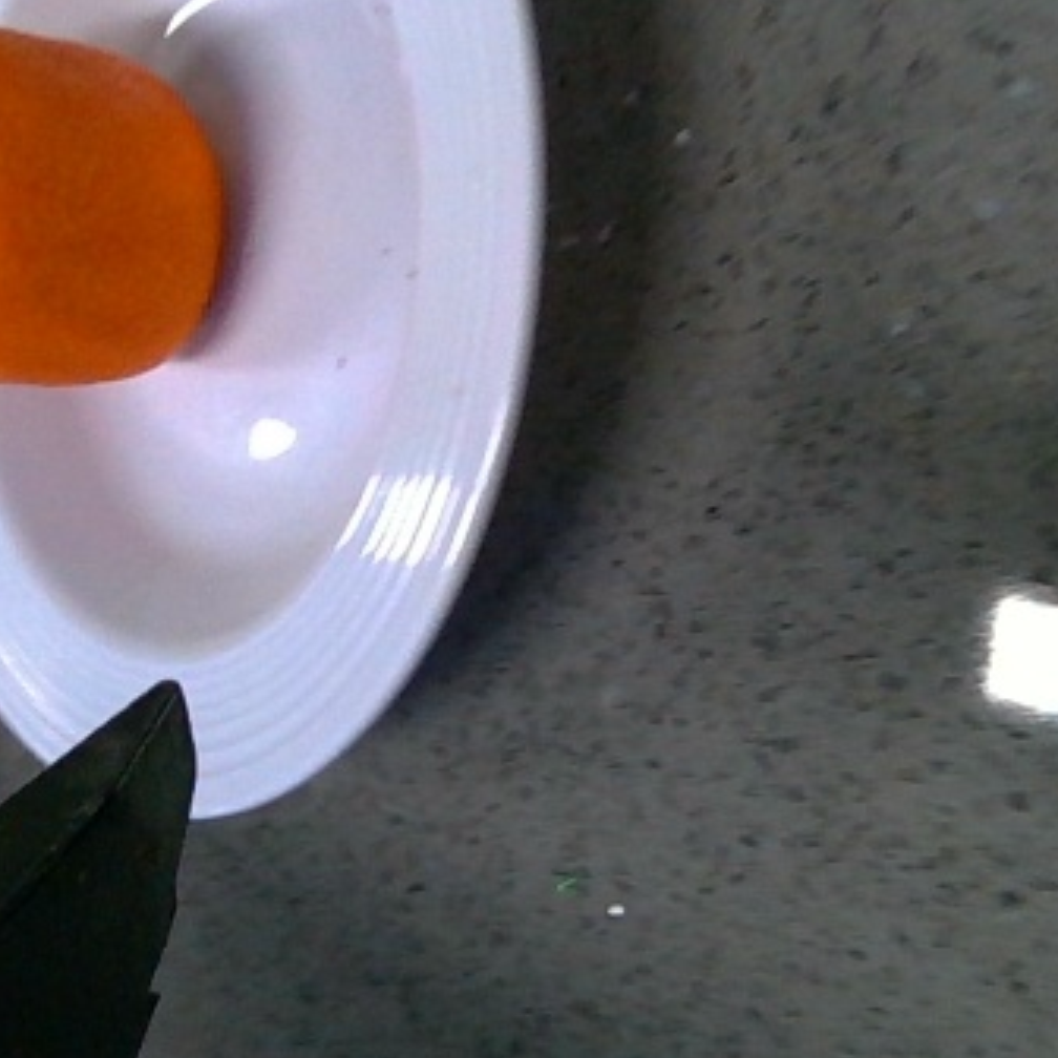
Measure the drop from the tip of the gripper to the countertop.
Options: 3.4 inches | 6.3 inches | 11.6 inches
3.4 inches
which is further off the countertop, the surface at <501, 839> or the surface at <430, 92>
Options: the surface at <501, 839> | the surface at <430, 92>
the surface at <430, 92>
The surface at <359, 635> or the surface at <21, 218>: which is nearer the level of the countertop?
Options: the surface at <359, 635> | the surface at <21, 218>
the surface at <359, 635>
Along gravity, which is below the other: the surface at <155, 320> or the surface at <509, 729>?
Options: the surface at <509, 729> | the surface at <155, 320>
the surface at <509, 729>
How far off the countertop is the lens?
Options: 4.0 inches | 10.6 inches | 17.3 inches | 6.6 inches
6.6 inches
